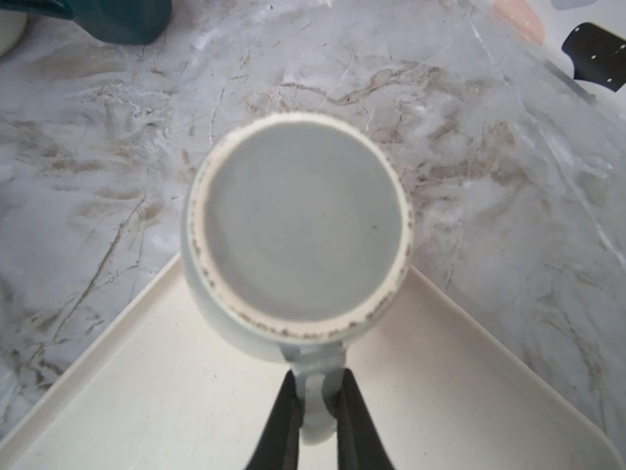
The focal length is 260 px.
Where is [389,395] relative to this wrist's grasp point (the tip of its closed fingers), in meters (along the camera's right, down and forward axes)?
(0.041, 0.036, 0.055)

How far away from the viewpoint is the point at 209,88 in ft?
0.624

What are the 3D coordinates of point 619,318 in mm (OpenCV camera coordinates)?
(198, 50, 165)

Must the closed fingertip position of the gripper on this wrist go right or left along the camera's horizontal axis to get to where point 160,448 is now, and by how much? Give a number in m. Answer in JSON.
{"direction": "left", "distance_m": 0.084}

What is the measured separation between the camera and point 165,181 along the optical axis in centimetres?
17.5

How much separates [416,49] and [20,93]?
0.287m

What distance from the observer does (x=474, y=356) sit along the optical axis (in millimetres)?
156

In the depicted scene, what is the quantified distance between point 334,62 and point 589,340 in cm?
24.5

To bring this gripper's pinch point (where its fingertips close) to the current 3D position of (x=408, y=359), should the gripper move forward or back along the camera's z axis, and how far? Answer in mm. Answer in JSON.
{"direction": "forward", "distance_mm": 59}

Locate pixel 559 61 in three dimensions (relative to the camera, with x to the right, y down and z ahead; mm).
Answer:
(209, -137, 217)

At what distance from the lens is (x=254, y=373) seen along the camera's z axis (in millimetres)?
151

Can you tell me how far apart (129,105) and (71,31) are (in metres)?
0.075

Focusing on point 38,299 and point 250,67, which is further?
point 250,67

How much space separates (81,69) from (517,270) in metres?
0.328

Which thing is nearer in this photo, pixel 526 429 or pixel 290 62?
pixel 526 429

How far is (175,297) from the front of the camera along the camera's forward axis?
0.521ft

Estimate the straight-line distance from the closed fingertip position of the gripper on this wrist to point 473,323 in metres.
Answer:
0.109

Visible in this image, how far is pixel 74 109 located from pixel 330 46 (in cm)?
18.6

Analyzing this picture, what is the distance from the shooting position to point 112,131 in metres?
0.181

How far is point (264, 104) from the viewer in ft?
0.621

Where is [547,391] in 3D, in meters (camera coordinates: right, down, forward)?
(0.134, 0.084, 0.147)

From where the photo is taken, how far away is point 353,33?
204 millimetres

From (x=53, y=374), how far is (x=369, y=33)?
0.971 feet

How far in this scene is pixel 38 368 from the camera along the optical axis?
0.496 ft
